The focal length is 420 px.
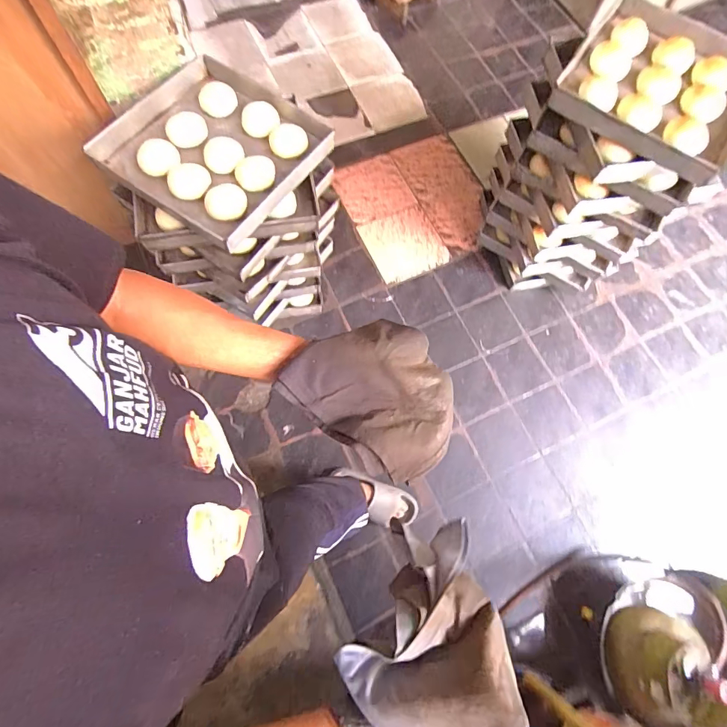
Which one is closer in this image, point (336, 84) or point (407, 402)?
point (407, 402)

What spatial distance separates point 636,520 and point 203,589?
1.61m

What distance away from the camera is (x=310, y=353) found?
493mm

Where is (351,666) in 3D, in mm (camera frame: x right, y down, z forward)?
(-13, 308, 423)

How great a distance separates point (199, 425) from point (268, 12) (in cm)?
254.6

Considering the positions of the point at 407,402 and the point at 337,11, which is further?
the point at 337,11

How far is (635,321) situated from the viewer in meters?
1.66

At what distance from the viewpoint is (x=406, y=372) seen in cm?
50.5

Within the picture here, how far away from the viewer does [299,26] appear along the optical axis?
7.117 ft

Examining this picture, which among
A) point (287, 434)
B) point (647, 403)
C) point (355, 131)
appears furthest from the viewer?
point (355, 131)

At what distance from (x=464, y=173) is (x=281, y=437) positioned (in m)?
1.40

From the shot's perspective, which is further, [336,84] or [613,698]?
[336,84]

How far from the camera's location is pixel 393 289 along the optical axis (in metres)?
1.69

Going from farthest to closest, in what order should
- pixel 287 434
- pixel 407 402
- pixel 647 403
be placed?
pixel 647 403, pixel 287 434, pixel 407 402

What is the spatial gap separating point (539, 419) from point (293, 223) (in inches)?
43.54

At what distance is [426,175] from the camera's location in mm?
1881

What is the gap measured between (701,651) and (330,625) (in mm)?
984

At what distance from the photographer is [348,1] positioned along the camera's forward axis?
218.2 cm

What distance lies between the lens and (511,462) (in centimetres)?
149.4

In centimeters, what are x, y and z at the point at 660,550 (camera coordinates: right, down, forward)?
(100.0, 63.0, 140.3)

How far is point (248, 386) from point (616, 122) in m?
1.34

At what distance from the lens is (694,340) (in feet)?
5.39

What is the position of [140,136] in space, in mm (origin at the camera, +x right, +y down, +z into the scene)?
(-596, -606, 1114)
